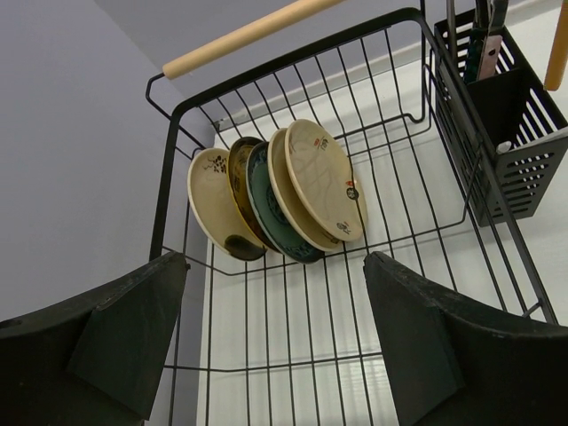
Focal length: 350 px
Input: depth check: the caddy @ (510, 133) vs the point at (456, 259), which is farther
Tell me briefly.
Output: the point at (456, 259)
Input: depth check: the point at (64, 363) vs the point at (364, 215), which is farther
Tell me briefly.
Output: the point at (364, 215)
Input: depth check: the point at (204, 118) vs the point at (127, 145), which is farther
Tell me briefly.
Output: the point at (204, 118)
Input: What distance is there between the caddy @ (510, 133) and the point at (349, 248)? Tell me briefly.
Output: About 8.1 inches.
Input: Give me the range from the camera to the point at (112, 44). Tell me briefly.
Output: 18.8 inches or so.
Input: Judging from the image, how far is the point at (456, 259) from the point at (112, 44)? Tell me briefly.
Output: roughly 20.6 inches
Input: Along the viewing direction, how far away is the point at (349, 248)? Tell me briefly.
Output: Maybe 16.7 inches.
